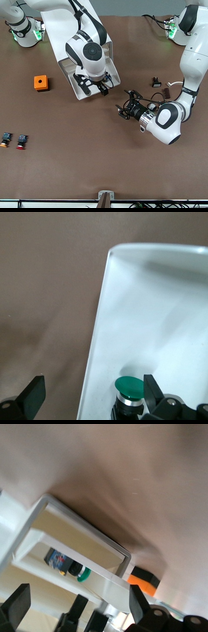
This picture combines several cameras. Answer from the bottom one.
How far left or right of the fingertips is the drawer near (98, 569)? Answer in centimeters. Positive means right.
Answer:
+2.5
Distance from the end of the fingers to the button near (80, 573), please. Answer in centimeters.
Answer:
21.3
